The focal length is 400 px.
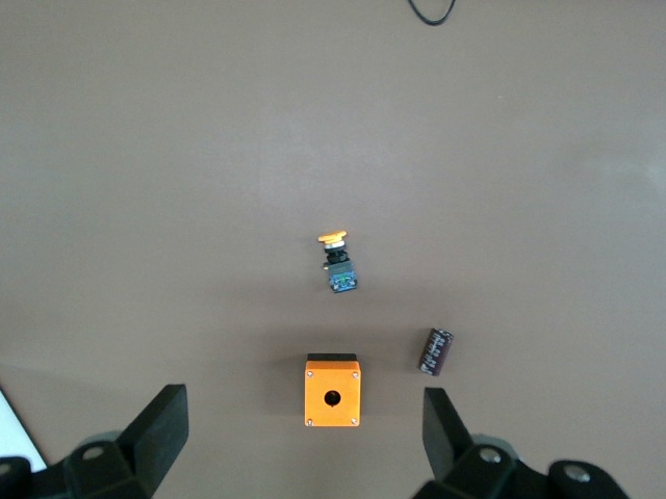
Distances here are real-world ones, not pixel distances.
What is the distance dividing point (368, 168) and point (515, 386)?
1.264ft

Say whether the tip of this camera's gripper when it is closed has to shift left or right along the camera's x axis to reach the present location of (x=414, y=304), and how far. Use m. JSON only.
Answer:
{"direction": "right", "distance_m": 0.124}

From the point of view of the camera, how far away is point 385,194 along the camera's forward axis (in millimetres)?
559

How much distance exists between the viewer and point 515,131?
0.555m

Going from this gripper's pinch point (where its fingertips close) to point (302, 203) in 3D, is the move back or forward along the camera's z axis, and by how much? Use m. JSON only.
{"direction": "forward", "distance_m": 0.394}

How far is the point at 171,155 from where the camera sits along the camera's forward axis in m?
0.546

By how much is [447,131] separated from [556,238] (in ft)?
0.716

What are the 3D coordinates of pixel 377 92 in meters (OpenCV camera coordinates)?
(0.056, -0.216, 0.545)

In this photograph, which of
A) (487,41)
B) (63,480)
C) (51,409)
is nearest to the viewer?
(63,480)

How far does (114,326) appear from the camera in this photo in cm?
56.8

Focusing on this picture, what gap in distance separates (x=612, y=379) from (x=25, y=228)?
0.872 m

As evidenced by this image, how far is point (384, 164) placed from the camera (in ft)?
1.821

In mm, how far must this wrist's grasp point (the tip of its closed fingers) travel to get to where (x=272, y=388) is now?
450

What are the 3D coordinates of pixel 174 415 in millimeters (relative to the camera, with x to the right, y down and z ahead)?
(-56, 57, 139)

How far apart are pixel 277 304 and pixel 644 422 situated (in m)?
0.580

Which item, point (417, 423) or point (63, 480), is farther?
point (417, 423)

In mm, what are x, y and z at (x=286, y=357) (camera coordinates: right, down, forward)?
(-70, 153, 579)

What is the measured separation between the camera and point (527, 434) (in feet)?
1.969

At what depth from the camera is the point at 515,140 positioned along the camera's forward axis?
0.556m

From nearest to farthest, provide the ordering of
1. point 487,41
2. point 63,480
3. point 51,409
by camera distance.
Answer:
point 63,480, point 487,41, point 51,409

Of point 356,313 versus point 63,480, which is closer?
point 63,480

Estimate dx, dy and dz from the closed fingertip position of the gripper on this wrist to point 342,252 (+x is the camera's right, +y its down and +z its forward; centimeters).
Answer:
(2.1, -5.8, 38.1)

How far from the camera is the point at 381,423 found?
1.947 ft

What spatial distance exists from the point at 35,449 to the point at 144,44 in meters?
0.592

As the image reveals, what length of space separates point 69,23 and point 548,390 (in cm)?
84.2

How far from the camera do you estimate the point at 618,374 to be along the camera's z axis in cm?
59.4
